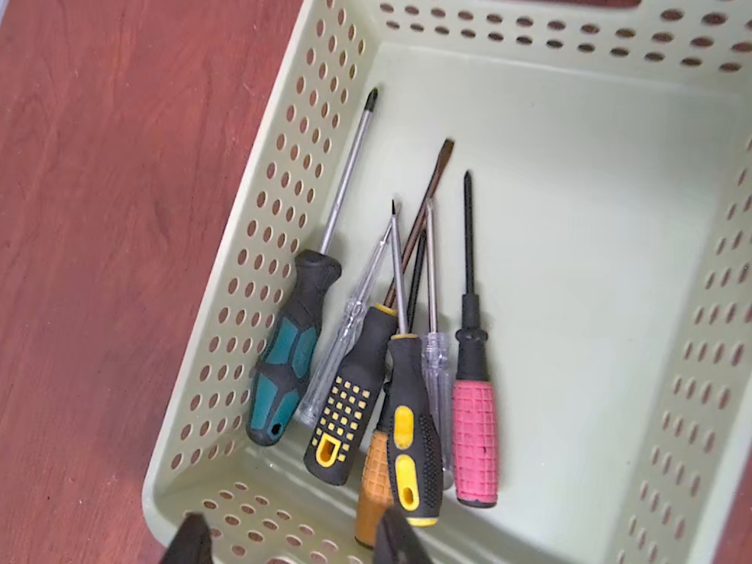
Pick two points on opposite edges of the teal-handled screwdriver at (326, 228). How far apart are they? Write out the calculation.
True size ≈ 20.5 cm
Opposite edges: (261, 444), (366, 98)
Apparent size = √((366 - 261)² + (444 - 98)²) = 362 px
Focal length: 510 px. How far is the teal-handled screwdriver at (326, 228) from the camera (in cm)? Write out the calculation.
Depth = focal length · true size / apparent size = 510 · 20.5 / 362 = 28.9 cm
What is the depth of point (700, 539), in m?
0.17
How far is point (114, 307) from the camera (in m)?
0.39
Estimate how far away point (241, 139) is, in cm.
36.2
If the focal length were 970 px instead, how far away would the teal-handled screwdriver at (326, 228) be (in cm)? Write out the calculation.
Depth = focal length · true size / apparent size = 970 · 20.5 / 362 = 54.9 cm
